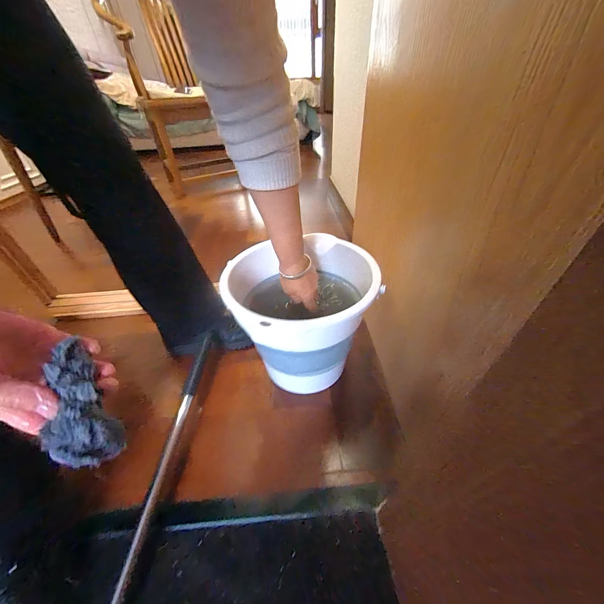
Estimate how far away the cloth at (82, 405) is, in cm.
20.3
